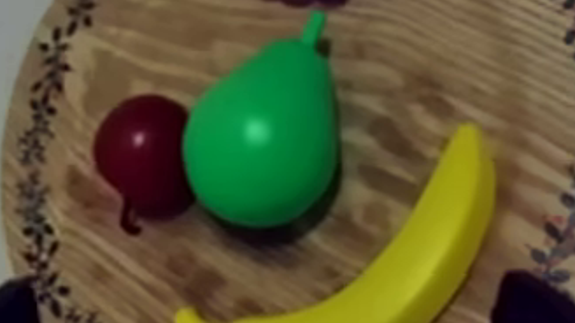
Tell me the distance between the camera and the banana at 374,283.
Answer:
Depth: 10.2 inches.
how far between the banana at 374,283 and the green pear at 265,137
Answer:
Somewhere around 2.8 inches.
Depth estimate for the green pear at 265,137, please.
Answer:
Looks like 10.6 inches.
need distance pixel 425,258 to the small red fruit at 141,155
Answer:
Roughly 5.3 inches.
